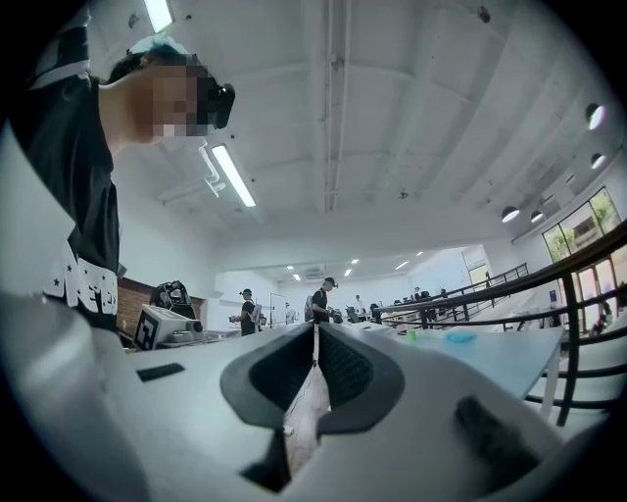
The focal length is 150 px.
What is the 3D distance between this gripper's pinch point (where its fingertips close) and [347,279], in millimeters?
5405

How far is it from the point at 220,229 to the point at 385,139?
4214 mm

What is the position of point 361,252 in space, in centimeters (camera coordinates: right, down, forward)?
(102.4, 0.3, 331.4)

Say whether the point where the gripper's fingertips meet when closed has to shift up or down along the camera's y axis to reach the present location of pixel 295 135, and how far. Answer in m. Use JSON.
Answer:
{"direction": "up", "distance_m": 1.875}

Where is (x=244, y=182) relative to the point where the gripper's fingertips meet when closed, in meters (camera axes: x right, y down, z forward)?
(-1.063, -1.089, 1.859)

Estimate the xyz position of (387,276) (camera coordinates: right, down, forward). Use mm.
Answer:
(2715, 940, 5305)

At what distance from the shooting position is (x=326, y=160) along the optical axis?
7.471ft

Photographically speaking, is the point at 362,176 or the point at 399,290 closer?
the point at 362,176

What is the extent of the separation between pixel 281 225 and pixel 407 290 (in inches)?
198.98

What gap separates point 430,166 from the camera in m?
2.682

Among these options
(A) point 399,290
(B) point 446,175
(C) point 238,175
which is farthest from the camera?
(A) point 399,290

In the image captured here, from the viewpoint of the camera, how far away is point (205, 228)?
9.852 ft

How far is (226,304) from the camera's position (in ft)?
11.469

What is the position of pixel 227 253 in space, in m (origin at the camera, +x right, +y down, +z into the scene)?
(-2.196, 0.027, 3.361)

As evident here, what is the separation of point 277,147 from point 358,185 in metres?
1.943

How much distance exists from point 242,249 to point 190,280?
136.4 cm

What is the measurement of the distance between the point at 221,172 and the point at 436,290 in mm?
7424

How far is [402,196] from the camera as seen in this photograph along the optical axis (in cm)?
246.8

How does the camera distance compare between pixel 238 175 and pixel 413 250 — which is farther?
pixel 413 250

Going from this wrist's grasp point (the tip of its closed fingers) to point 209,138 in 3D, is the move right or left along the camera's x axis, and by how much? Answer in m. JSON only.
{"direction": "left", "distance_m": 1.525}

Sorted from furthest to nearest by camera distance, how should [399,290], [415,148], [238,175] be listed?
[399,290], [415,148], [238,175]

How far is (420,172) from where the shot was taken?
2864 millimetres

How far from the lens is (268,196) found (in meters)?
3.045

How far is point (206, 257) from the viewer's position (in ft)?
9.784

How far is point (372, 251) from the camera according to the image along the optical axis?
3320 mm

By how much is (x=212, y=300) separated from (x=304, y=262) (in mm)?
2373
